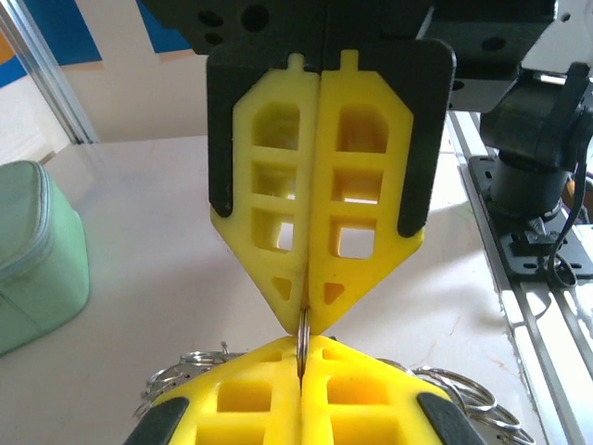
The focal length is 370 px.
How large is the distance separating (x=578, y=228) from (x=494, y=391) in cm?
20.6

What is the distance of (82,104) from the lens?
75.0 centimetres

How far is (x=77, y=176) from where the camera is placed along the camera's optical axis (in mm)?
607

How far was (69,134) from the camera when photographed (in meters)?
0.765

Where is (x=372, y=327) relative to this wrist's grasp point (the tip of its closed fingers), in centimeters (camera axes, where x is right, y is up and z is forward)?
(6.3, -5.5, 21.6)

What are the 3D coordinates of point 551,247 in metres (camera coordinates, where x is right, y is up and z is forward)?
(0.231, -0.024, 0.327)

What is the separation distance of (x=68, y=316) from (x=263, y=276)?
35.8 cm

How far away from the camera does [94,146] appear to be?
2.270ft

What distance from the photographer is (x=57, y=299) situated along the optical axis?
0.348m

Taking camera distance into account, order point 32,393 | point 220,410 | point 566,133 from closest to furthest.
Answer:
point 220,410 < point 566,133 < point 32,393

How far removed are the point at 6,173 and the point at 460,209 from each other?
535mm

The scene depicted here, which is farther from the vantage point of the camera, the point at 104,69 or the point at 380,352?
the point at 104,69

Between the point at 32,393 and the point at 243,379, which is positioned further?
the point at 32,393

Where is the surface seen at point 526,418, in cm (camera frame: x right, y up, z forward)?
(15.3, -13.1, 23.9)

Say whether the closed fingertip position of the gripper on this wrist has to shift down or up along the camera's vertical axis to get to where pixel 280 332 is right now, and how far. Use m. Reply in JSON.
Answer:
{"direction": "down", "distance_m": 0.062}

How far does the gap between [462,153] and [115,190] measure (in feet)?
1.658

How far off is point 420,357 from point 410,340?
0.052ft

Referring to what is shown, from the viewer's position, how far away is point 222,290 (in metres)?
0.365

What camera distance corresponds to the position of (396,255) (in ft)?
0.268

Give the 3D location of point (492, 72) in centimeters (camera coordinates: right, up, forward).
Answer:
(5.7, 4.3, 10.5)

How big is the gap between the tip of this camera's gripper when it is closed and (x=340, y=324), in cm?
23.1

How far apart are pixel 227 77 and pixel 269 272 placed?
4.5cm

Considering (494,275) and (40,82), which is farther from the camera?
(40,82)

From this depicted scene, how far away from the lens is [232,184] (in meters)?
0.085

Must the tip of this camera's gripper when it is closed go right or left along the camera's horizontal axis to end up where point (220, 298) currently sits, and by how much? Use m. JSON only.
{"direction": "left", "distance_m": 0.078}

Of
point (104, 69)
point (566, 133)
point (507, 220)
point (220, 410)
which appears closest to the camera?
point (220, 410)

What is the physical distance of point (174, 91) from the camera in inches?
27.53
